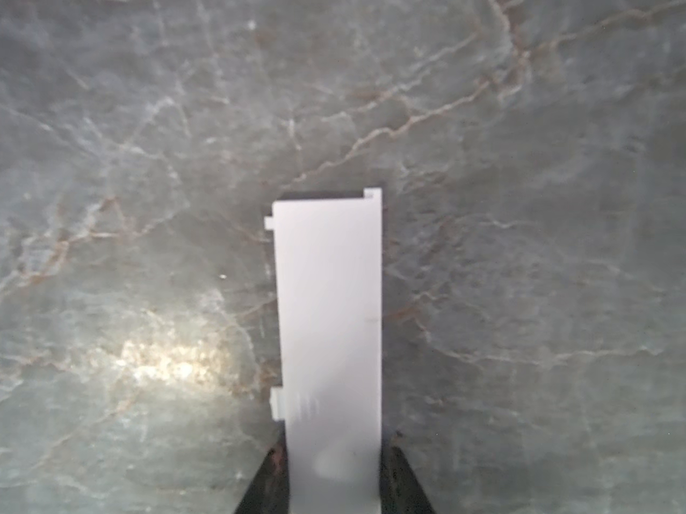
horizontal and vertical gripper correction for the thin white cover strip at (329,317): 0.1 cm left, 4.1 cm up
